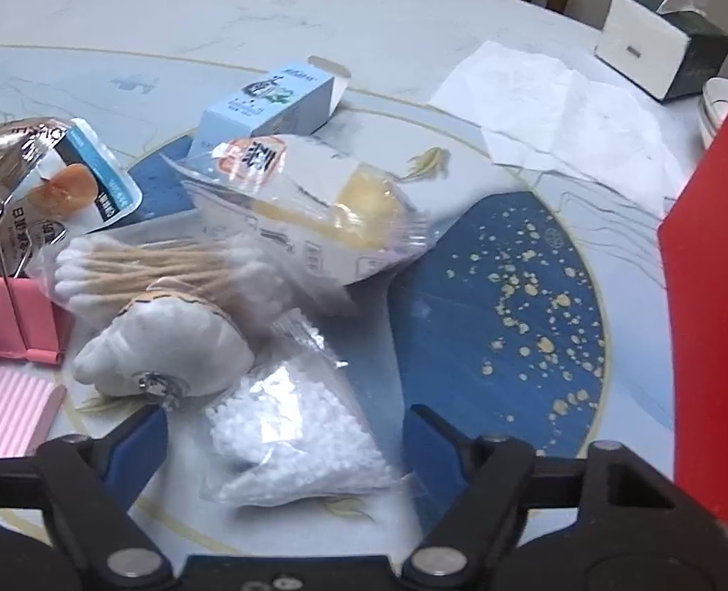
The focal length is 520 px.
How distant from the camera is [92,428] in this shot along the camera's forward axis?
15.6 cm

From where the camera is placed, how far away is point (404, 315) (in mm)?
207

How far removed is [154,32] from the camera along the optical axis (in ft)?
1.102

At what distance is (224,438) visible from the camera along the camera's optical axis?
138mm

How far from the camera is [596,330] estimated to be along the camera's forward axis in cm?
21.8

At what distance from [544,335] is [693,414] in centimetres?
7.7

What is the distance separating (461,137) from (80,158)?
0.681 ft

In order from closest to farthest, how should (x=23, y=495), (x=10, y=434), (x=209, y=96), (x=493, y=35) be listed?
(x=23, y=495), (x=10, y=434), (x=209, y=96), (x=493, y=35)

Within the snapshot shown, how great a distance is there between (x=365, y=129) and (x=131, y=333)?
7.53 inches

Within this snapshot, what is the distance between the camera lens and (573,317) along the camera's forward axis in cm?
22.0

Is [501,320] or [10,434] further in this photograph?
[501,320]

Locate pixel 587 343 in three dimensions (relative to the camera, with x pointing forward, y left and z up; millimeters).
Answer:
(212, -99, -21)

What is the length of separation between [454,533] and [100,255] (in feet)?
0.446

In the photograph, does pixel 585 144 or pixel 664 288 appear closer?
pixel 664 288

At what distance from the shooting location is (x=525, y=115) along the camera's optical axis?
31.3 centimetres

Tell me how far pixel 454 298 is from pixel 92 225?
158mm

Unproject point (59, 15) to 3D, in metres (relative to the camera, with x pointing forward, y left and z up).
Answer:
(0.356, 0.266, 0.258)

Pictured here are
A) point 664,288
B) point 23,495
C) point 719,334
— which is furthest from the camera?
point 664,288

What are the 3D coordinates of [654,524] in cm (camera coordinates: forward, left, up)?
(6.2, -4.4, -3.3)

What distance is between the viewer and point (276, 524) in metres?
0.149

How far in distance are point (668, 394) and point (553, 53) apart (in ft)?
1.064

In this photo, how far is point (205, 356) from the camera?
0.465 ft

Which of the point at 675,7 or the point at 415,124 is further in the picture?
the point at 675,7
